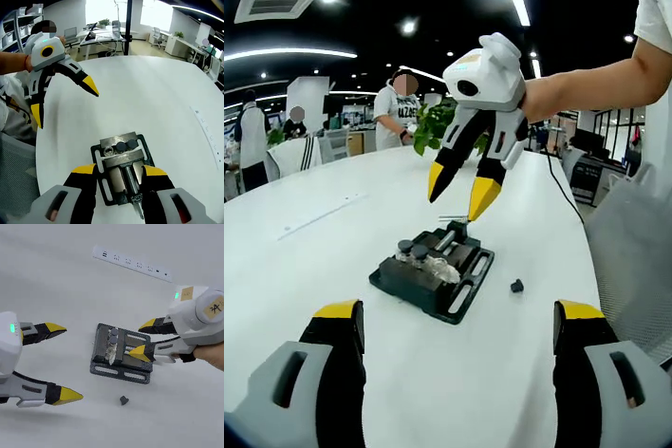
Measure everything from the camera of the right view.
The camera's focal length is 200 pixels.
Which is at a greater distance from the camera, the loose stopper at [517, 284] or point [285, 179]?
The farther one is point [285, 179].
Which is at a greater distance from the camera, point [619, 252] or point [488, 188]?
The farther one is point [619, 252].
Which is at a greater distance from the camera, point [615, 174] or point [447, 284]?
The farther one is point [615, 174].
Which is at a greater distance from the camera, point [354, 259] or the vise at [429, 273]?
The farther one is point [354, 259].
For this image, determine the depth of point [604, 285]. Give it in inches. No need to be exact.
I'd estimate 10 inches.
